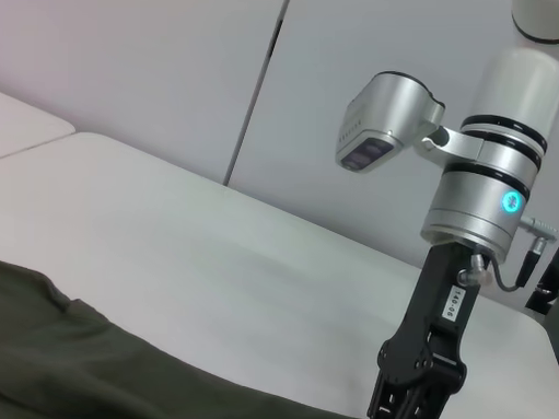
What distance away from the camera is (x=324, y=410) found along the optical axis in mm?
443

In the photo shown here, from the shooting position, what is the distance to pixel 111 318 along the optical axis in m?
0.478

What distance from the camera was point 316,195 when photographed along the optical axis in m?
0.792

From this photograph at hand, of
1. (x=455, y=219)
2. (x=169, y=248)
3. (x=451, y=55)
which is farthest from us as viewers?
(x=451, y=55)

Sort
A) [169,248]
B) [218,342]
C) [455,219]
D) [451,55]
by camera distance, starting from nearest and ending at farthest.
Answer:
[455,219] → [218,342] → [169,248] → [451,55]

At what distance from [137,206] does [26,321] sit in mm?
249

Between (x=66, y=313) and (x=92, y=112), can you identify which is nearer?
(x=66, y=313)

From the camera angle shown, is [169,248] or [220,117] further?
[220,117]

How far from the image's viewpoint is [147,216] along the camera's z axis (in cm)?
65.4

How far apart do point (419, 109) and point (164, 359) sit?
0.746ft

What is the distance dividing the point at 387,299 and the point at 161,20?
1.318 feet

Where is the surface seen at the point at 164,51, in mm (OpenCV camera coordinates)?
(-131, -180, 779)

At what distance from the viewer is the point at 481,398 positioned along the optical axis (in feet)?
1.813

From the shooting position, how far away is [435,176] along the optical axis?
0.757 meters

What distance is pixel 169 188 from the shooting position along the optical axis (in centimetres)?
73.5

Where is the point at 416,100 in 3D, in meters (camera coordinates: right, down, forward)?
(0.083, -0.066, 0.404)

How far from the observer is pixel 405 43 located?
72.3 centimetres

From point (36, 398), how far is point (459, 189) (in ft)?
0.901

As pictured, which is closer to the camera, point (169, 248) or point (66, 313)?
point (66, 313)

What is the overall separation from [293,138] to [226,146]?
0.081m

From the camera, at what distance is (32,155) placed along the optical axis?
68.9 centimetres

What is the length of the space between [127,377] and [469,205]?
234mm

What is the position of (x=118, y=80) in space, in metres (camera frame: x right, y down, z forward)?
(-0.188, -0.152, 0.800)
